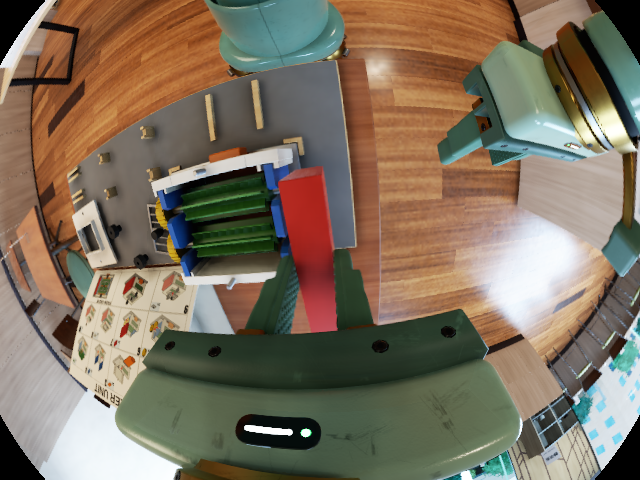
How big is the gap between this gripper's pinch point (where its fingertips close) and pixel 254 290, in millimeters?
260

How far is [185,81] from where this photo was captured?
765 mm

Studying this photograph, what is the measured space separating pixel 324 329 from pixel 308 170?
12.4 cm

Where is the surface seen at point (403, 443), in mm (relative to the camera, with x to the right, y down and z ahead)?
(16, 39, 27)

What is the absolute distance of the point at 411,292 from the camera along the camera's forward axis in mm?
1214

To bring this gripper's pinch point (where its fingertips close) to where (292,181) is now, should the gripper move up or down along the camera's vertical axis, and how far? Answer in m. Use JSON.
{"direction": "up", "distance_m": 0.050}

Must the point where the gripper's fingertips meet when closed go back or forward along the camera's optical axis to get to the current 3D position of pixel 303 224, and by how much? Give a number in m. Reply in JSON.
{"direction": "back", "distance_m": 0.023}

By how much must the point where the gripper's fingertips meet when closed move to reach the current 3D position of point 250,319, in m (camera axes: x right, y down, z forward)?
(-0.029, 0.018, -0.061)

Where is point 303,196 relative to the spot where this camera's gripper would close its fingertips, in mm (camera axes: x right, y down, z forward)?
(-7, -42, -29)

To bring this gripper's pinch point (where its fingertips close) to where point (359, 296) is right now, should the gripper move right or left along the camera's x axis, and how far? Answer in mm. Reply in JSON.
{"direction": "right", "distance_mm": 20}

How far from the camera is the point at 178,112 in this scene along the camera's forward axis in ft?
0.795

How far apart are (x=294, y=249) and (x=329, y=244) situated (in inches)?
0.86

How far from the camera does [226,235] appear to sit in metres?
0.246

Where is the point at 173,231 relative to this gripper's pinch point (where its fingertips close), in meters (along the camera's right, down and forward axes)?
(-0.168, -0.027, 0.065)

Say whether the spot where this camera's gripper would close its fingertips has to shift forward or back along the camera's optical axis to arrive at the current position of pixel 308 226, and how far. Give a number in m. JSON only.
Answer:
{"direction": "back", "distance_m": 0.022}

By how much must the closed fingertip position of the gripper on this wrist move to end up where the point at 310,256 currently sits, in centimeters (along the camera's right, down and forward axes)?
(-0.4, -0.7, -1.4)

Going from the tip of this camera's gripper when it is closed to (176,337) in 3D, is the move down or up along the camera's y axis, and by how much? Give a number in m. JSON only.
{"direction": "down", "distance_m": 0.019}

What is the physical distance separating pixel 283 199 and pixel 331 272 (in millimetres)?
56

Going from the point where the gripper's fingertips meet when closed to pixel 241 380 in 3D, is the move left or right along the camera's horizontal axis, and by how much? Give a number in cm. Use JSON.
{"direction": "left", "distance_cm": 1.9}

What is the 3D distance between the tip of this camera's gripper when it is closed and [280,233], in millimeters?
76
